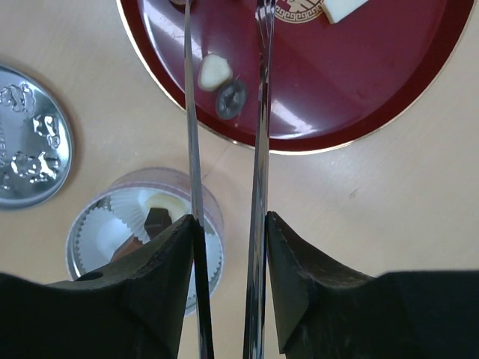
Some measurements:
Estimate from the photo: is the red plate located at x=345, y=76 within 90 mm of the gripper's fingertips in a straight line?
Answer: no
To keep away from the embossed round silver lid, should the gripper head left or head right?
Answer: right
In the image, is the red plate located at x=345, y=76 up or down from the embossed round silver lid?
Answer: up
